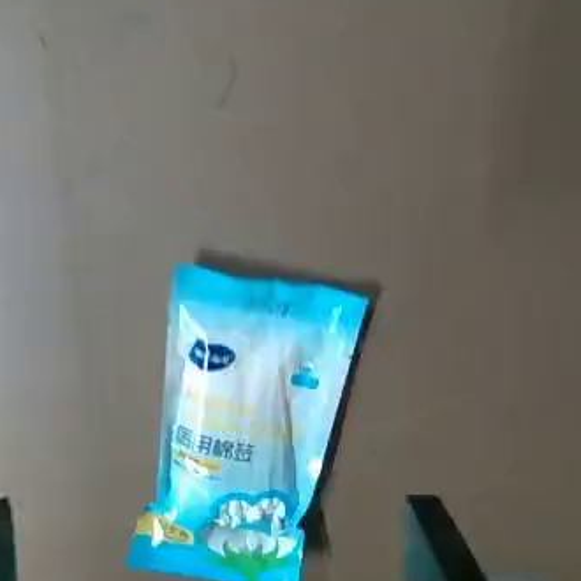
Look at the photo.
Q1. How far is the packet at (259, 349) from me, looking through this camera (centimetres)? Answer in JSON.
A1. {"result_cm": 34.0}

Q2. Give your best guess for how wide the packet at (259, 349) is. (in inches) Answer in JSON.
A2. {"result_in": 3.4}

